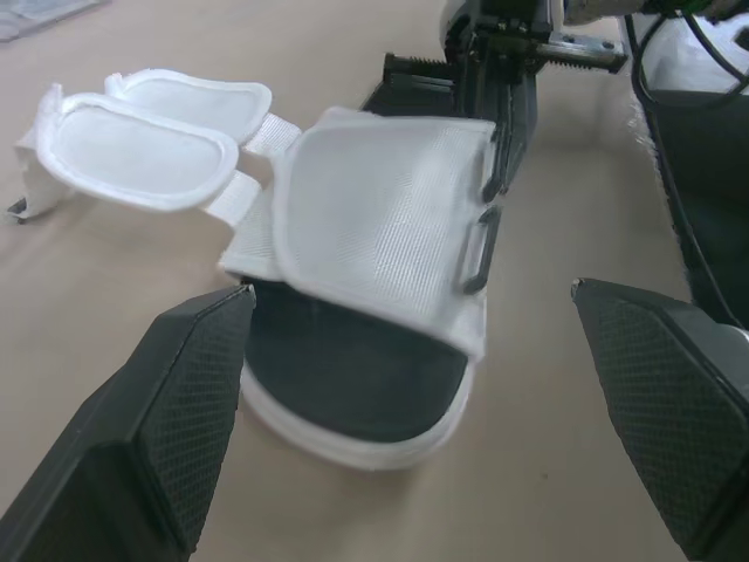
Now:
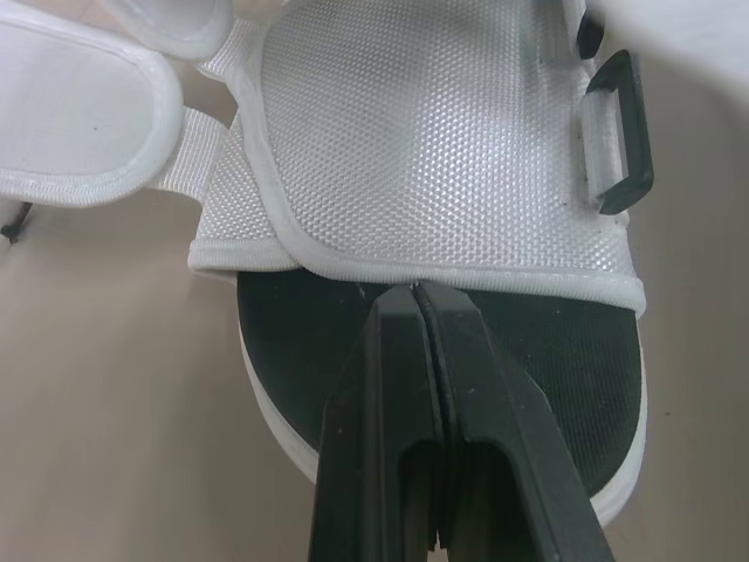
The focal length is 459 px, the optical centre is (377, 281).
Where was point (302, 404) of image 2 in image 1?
[259, 359]
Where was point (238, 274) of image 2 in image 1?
[242, 278]
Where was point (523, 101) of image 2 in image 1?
[443, 215]
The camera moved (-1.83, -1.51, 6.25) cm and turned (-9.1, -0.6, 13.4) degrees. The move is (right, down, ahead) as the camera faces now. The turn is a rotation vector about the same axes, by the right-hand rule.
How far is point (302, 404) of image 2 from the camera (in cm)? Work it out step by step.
Match in image 1: (259, 359)
Lens distortion: small
Corrected for the turn = (259, 359) rotated by (9.1, 0.6, -13.4) degrees = (279, 310)
Parallax in y = 310 - 404 = -94 px
Pixels from centre = 310 - 281 = 29 px
Depth = (focal length * move down - pixels from centre * move ahead) / parallax = (459 * (-1.51) - 29 * 6.25) / (-94) = (-693.09 - 181.25) / (-94) = -874.34 / (-94) = 9.3 cm
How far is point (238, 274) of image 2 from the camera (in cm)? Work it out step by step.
Match in image 1: (242, 278)
Lens distortion: small
Corrected for the turn = (242, 278) rotated by (9.1, 0.6, -13.4) degrees = (241, 236)
Parallax in y = 236 - 274 = -38 px
Pixels from centre = 236 - 281 = -45 px
Depth = (focal length * move down - pixels from centre * move ahead) / parallax = (459 * (-1.51) - (-45) * 6.25) / (-38) = (-693.09 - (-281.25)) / (-38) = -411.84 / (-38) = 10.8 cm
